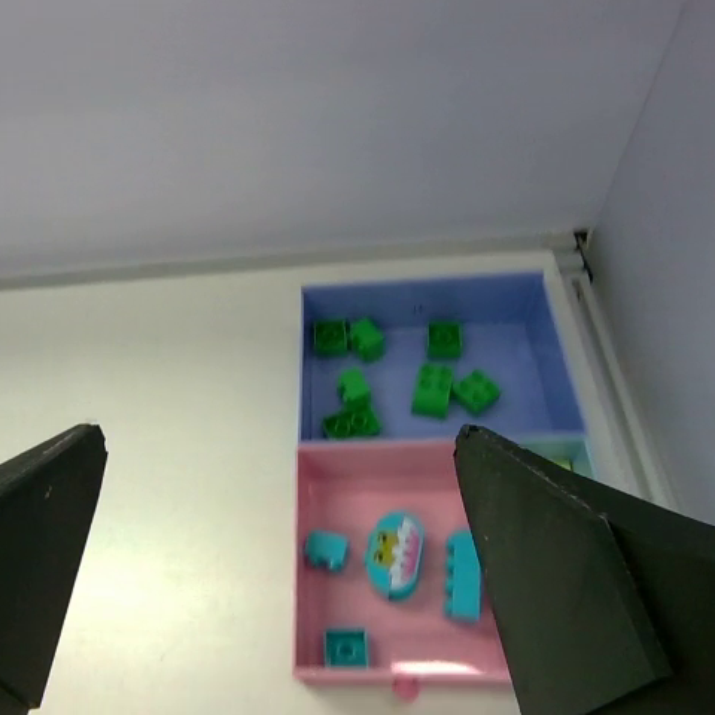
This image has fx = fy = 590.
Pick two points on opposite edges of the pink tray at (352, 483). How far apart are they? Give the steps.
Real size ~ 17.2 cm
Opposite edges: (401, 441), (401, 687)
Size in pixels = 687 - 441 = 246 px
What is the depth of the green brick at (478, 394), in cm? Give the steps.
Real size ~ 3.3 cm
Opposite edges: (463, 379), (489, 405)
Size in pixels = sqrt((489 - 463)**2 + (405 - 379)**2) = 37 px
Depth = focal length * real size / size in pixels = 590 * 3.3 / 37 = 52.6 cm
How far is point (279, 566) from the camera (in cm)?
48.9
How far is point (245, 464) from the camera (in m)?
0.546
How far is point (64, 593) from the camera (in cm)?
12.5
